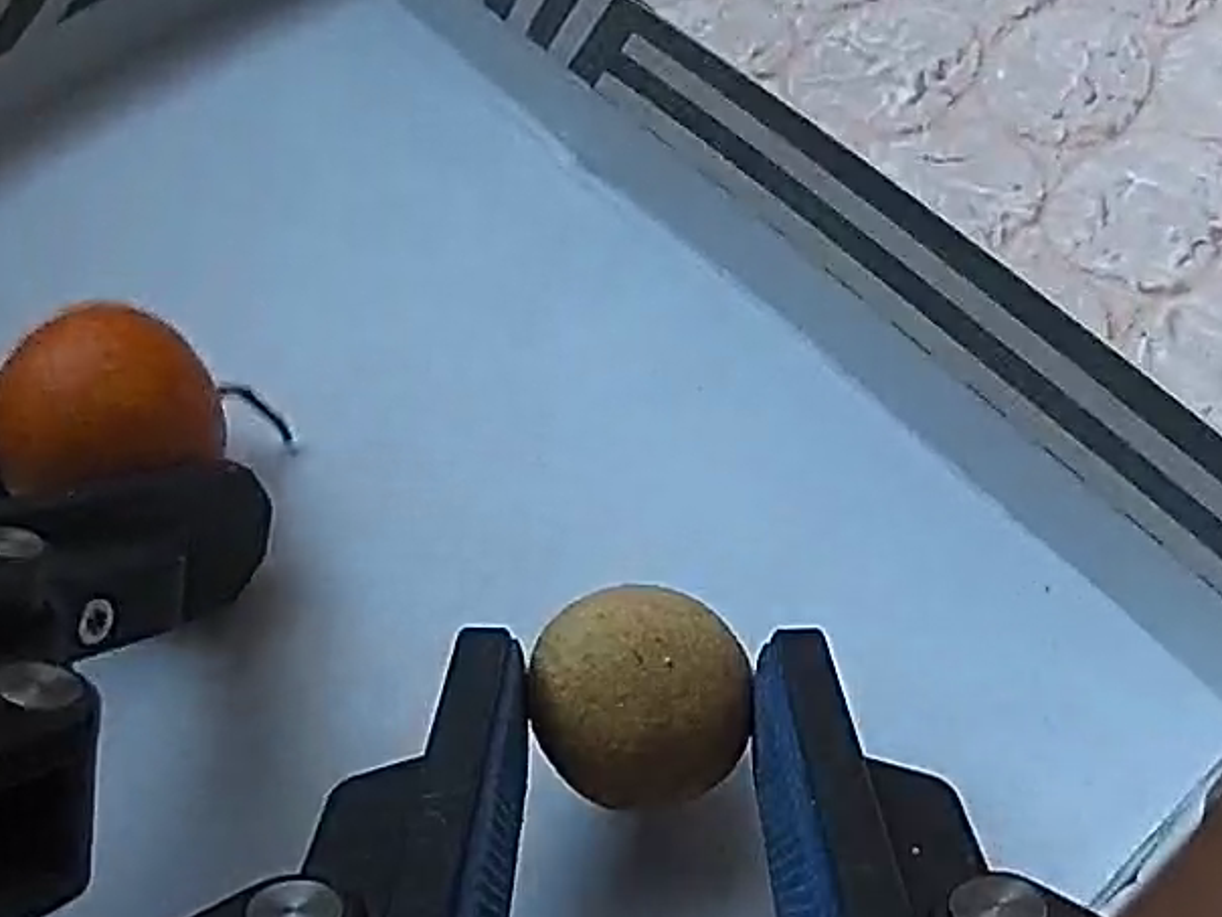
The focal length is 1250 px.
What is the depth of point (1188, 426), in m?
0.122
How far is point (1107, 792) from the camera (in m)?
0.132
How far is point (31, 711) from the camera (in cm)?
8.2
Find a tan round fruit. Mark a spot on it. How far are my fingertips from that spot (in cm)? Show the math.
Where the fingertips would meet: pixel (625, 702), depth ≈ 12.9 cm
Tan round fruit: pixel (634, 677), depth ≈ 11.7 cm
Ahead = object depth - fingertip depth = 11.7 - 12.9 = -1.2 cm
Right of the fingertips ≈ 0.1 cm
Down from the fingertips ≈ -0.6 cm
Distance = √(ahead² + right² + down²) = √((-1.2)² + 0.1² + (-0.6)²) = 1.3 cm
